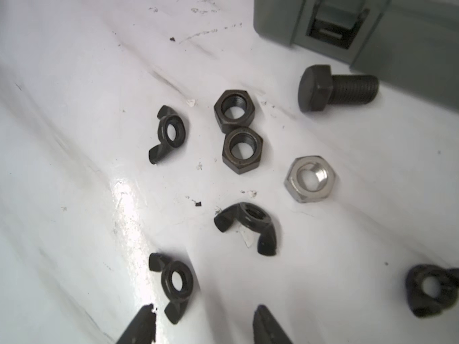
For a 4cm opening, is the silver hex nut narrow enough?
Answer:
yes
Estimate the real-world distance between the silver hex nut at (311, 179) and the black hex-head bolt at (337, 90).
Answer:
roughly 5cm
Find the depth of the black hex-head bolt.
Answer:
roughly 13cm
